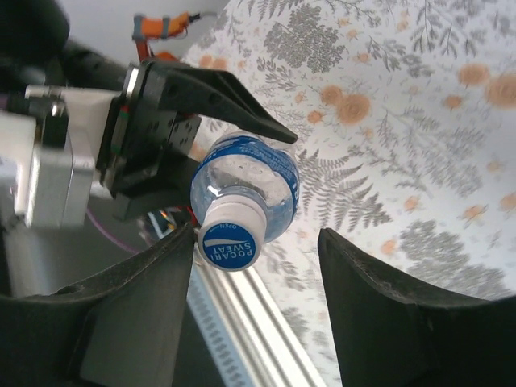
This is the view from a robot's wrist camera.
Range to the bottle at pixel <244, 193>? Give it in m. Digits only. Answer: 0.159
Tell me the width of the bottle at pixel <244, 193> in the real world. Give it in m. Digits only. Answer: 0.061
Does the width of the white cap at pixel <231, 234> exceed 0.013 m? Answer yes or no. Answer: Yes
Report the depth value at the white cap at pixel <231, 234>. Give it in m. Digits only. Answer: 0.139
